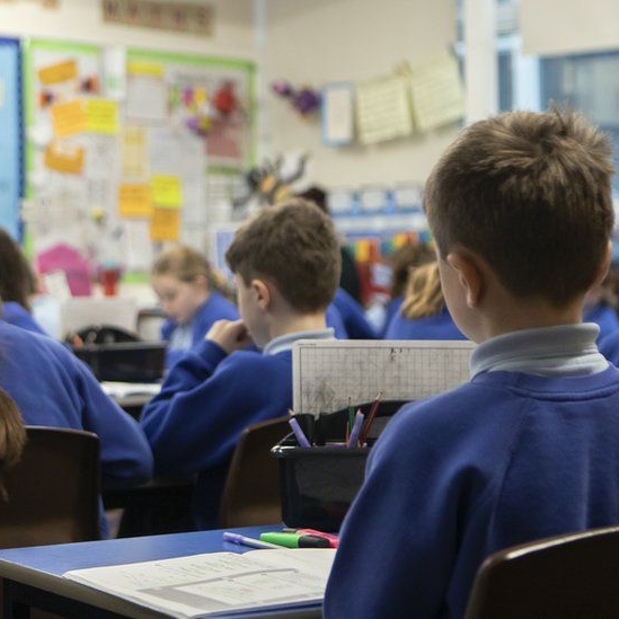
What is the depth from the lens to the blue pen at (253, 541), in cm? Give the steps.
Edge pixels: (223, 532), (284, 547)
True size parallel to the image plane ≈ 8.4 cm
Apparent size = √((284 - 223)² + (547 - 532)²) = 63 px
Focal length ≈ 1340 px
Depth = focal length × true size / apparent size = 1340 × 8.4 / 63 = 178.7 cm
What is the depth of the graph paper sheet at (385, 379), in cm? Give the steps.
Edge pixels: (292, 377), (468, 377)
True size parallel to the image plane ≈ 24.0 cm
Apparent size = 468 - 292 = 176 px
Depth = focal length × true size / apparent size = 1340 × 24.0 / 176 = 182.7 cm
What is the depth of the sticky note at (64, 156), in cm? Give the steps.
Edge pixels: (43, 158), (85, 158)
True size parallel to the image plane ≈ 21.9 cm
Apparent size = 85 - 43 = 42 px
Depth = focal length × true size / apparent size = 1340 × 21.9 / 42 = 698.7 cm
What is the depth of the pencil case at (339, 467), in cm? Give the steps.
Edge pixels: (406, 402), (286, 526)
True size parallel to the image plane ≈ 23.3 cm
Apparent size = √((406 - 286)² + (526 - 402)²) = 173 px
Depth = focal length × true size / apparent size = 1340 × 23.3 / 173 = 180.5 cm
